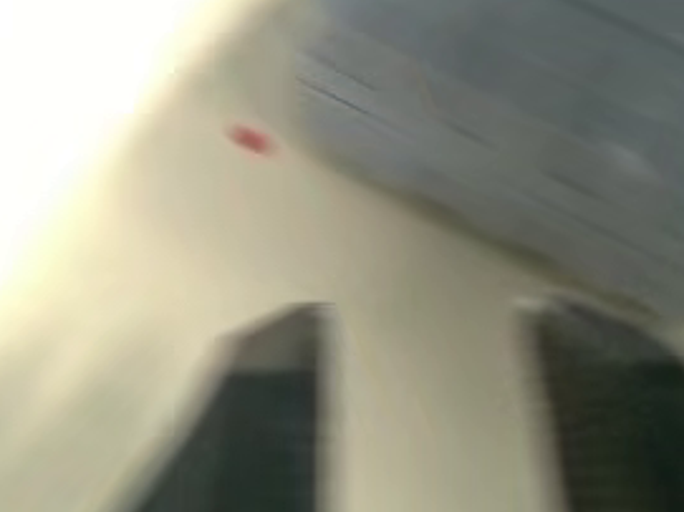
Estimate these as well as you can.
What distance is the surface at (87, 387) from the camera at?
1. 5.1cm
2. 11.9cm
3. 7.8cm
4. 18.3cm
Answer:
4.
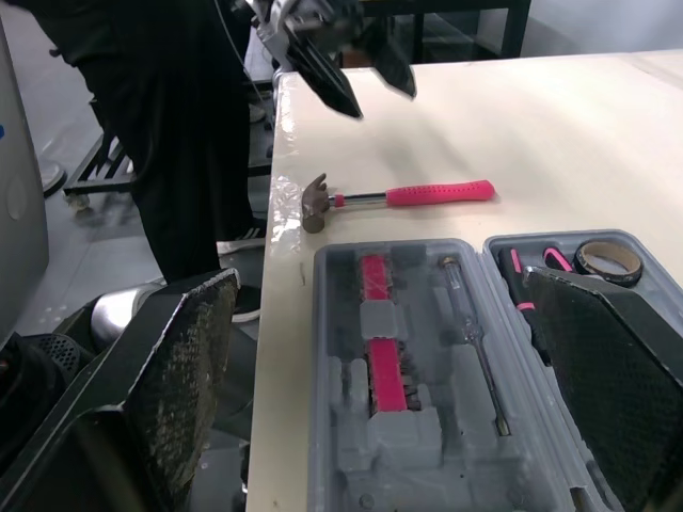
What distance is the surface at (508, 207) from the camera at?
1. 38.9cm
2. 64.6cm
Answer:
1.
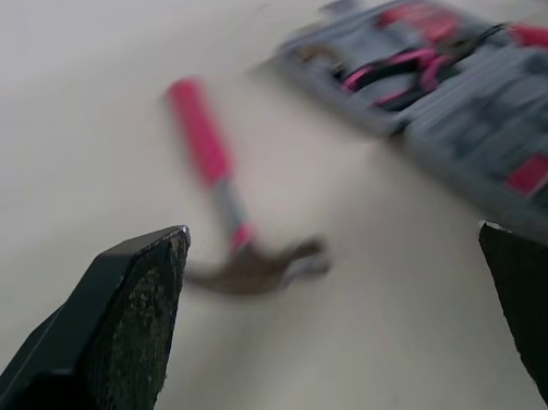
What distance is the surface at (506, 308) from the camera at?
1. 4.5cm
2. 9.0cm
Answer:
2.
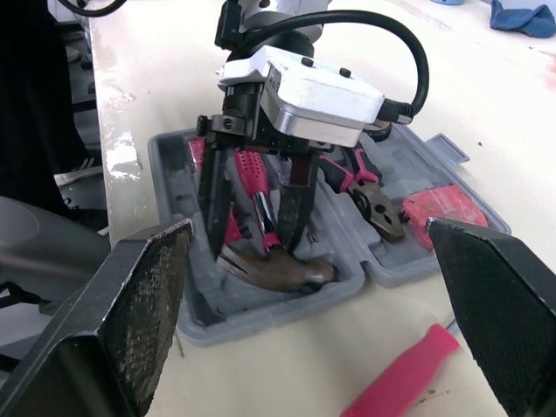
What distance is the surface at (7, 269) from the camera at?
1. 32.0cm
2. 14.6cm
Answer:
1.
